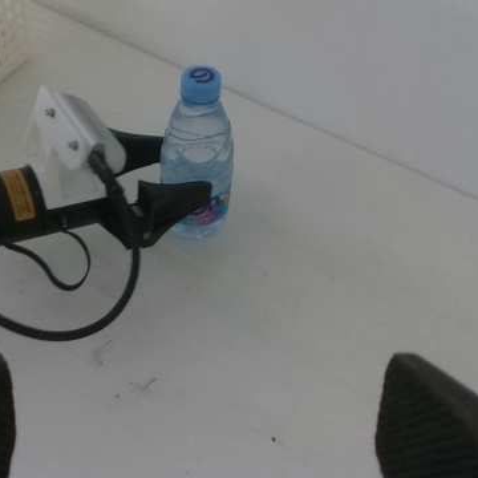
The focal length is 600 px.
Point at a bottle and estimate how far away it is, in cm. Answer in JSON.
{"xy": [197, 152], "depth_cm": 48.2}
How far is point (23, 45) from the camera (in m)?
0.735
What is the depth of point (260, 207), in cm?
59.7
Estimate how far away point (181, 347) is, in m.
0.491
